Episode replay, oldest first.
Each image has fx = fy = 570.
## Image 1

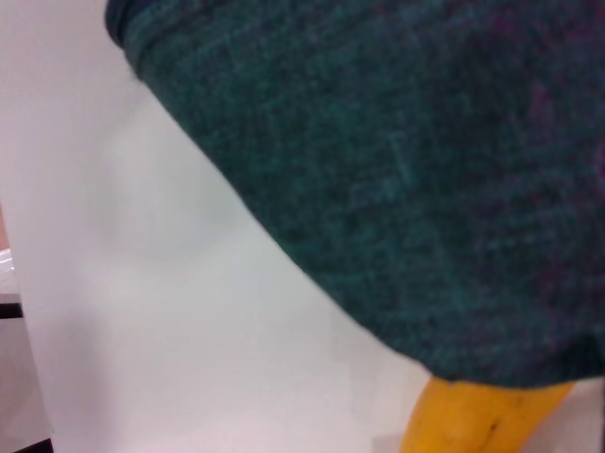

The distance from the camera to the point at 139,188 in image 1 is 10.3 in.
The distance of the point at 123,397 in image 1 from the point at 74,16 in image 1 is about 7.0 in.
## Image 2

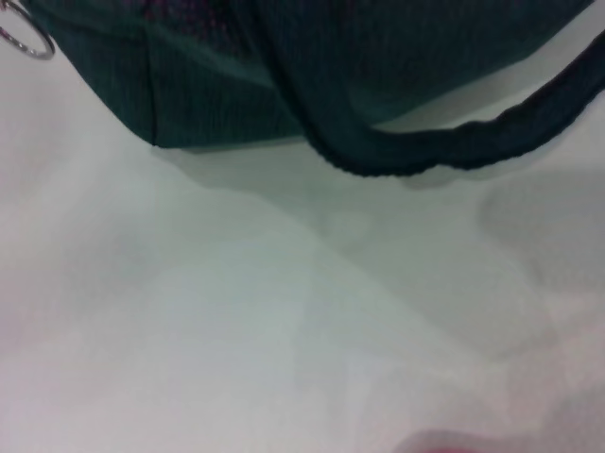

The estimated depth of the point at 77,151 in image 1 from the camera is 10.5 in.
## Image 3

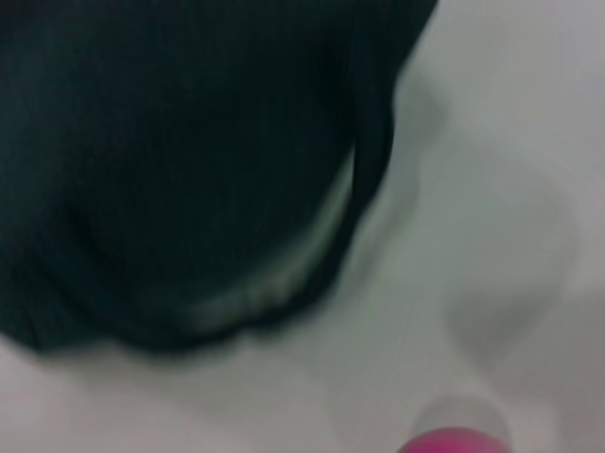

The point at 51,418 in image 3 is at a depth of 12.3 in.
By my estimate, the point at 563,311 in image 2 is 9.5 in from the camera.
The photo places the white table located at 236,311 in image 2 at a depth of 10.0 in.
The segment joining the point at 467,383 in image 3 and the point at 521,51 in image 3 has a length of 8.3 in.
